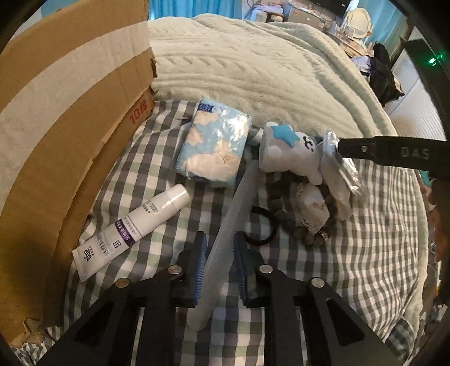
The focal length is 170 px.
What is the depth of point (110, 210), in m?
0.123
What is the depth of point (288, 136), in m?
0.134
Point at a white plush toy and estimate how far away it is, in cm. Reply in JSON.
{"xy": [289, 152], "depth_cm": 13.4}
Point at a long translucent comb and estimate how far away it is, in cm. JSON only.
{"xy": [225, 239], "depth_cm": 12.5}
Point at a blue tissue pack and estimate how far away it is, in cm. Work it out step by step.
Location: (216, 149)
Opposite edges: (187, 134), (242, 154)
Size in the image = sqrt((242 - 187)**2 + (154 - 134)**2) = 59 px
Actual size ~ 5.1 cm
Depth = focal length * actual size / size in the image = 170 * 5.1 / 59 = 14.7 cm
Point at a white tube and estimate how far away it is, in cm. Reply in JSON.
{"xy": [135, 228], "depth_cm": 11.6}
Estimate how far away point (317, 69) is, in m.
0.249
